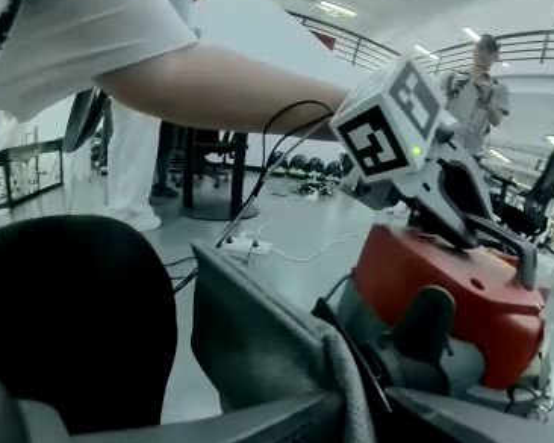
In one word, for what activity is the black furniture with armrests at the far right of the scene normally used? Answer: Sitting
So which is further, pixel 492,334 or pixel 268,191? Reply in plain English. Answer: Of pixel 492,334 and pixel 268,191, the more remote from the camera is pixel 268,191.
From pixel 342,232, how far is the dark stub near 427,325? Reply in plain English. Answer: The distance of pixel 342,232 from the dark stub near 427,325 is about 1565 millimetres.
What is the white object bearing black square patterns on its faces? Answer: A cube with fiducial markers
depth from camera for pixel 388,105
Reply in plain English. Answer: From the look of it, pixel 388,105 is 142 millimetres from the camera.
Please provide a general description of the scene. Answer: The photo shows a bright indoor workspace with a pale floor and a railing along an upper level. In the foreground, a bare arm extends across the view near a patterned cube and a red and grey device, with a grey fabric-like object below. Another person stands in the background, and cables, chairs and other equipment are visible around the room.
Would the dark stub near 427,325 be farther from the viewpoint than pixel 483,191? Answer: no
